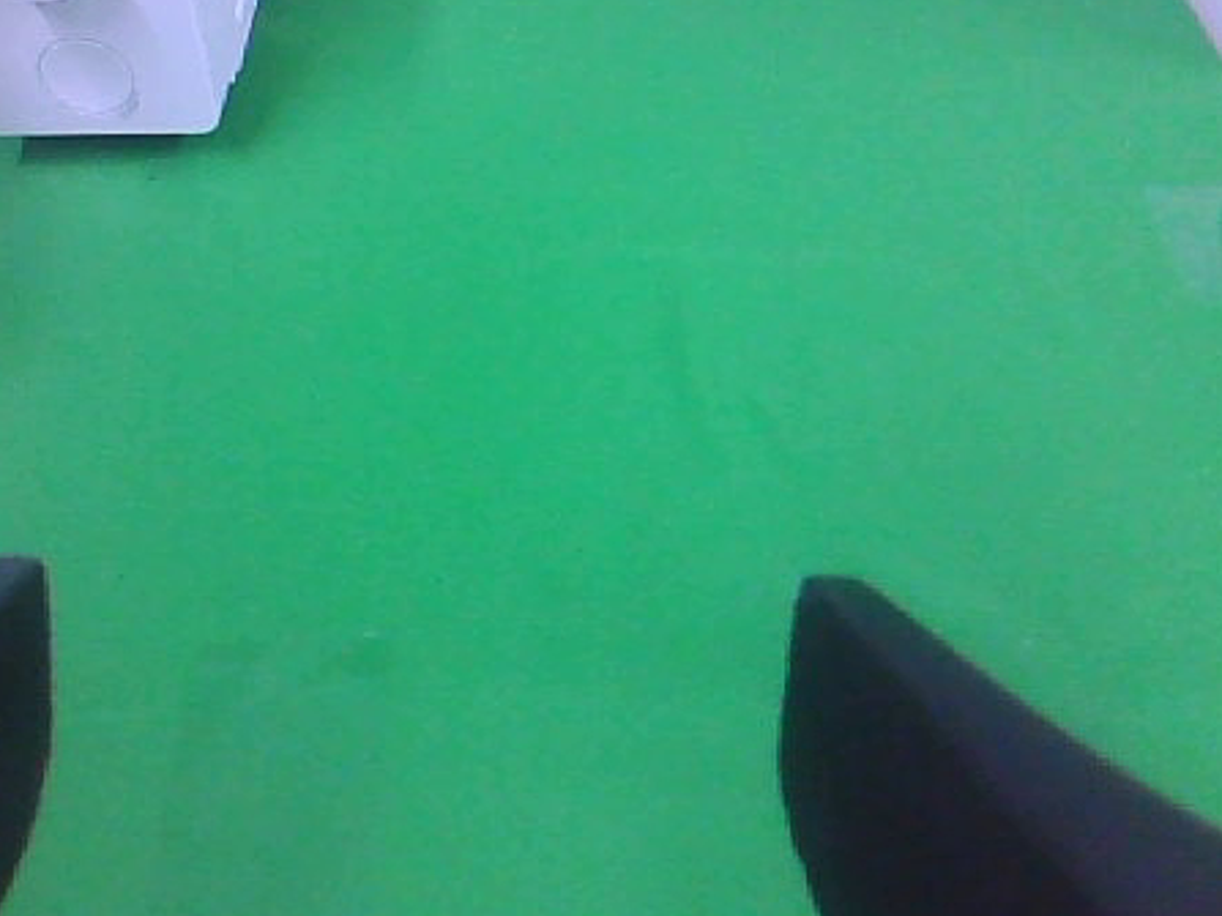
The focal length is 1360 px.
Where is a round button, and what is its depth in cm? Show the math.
Pixel: (86, 75)
Edge pixels: (42, 76), (132, 76)
Size in pixels = 132 − 42 = 90 px
Actual size ≈ 3.3 cm
Distance from the camera = focal length × actual size ÷ size in pixels = 1360 × 3.3 ÷ 90 = 49.9 cm
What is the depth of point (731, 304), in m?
0.47
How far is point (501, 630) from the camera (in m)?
0.39
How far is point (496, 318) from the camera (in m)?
0.47
